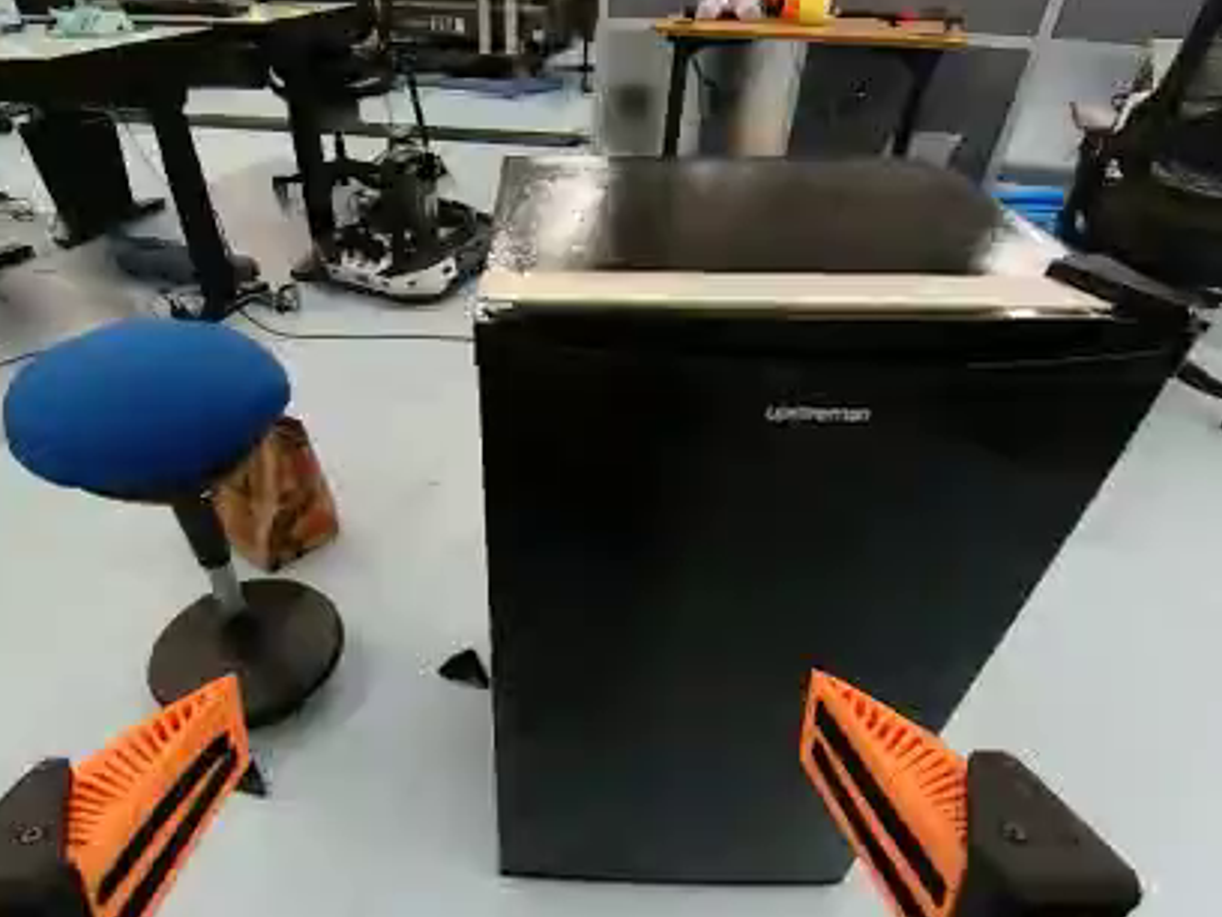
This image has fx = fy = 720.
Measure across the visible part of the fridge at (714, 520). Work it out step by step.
True size: about 44.1 cm
Edge pixels: (487, 518), (1077, 524)
Apparent size = sqrt((1077 - 487)^2 + (524 - 518)^2) = 590 px
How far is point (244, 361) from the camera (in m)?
0.84
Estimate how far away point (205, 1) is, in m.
1.83
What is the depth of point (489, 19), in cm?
480.4
